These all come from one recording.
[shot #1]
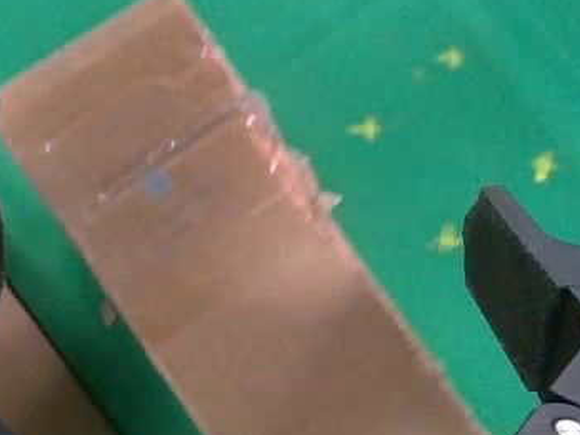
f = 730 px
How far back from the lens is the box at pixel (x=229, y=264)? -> 15.5 centimetres
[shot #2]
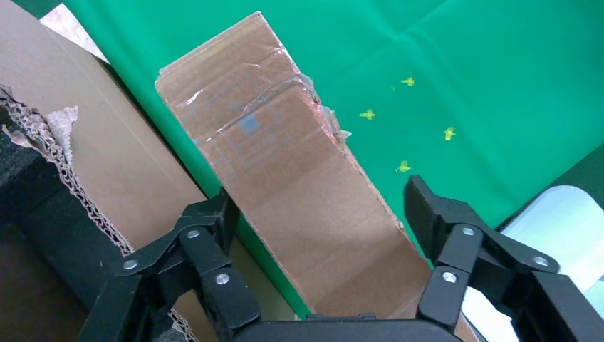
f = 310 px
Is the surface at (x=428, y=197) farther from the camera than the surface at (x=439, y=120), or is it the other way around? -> The surface at (x=439, y=120)
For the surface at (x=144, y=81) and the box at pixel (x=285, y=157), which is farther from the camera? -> The surface at (x=144, y=81)
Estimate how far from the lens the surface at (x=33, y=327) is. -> 35.9 centimetres
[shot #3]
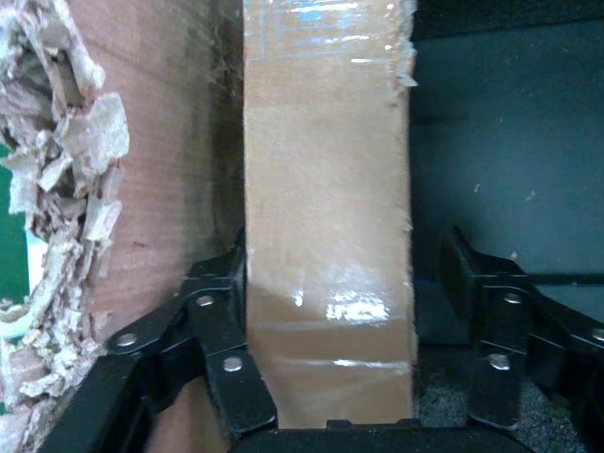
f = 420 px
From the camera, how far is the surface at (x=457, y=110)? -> 29.0 centimetres
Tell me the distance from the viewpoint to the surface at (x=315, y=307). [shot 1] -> 15.8 centimetres
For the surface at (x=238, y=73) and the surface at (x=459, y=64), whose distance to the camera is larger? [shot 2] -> The surface at (x=459, y=64)
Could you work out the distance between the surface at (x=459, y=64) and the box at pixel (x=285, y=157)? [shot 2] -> 34.6 centimetres
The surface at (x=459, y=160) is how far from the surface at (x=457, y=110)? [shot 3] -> 3.4 centimetres
